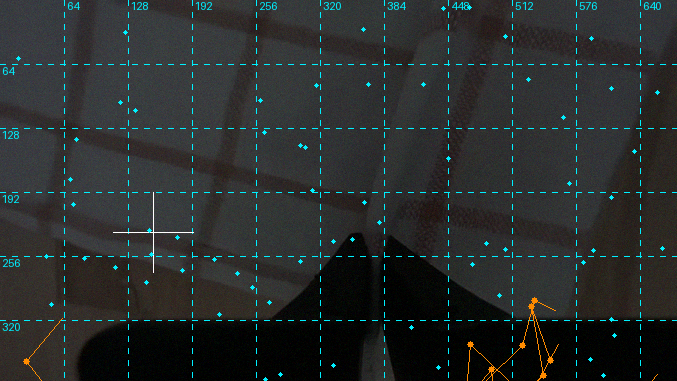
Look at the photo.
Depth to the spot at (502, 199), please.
The spot at (502, 199) sits about 12.4 cm away.
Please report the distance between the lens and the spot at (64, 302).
About 15.5 cm from the camera.
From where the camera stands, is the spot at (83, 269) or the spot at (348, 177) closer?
The spot at (348, 177) is closest.
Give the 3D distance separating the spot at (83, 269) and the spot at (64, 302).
I get 2.2 cm.
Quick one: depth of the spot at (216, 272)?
I'd estimate 13.4 cm.
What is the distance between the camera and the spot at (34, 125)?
It's roughly 13.6 cm from the lens.
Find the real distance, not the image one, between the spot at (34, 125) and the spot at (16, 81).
My estimate is 1.8 cm.
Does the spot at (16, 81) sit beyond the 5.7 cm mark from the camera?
Yes.
